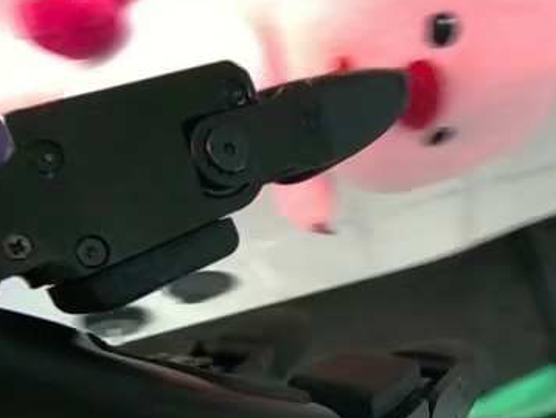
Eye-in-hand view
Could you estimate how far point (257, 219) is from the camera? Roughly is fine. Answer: 432 mm
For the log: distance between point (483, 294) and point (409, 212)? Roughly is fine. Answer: 338 mm
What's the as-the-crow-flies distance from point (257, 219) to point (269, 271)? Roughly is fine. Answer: 85 mm
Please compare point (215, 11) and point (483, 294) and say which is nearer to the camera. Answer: point (215, 11)
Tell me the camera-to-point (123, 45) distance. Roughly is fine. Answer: 277 mm
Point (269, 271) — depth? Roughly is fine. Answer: 505 mm
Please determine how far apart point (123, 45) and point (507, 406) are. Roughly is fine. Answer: 666 mm
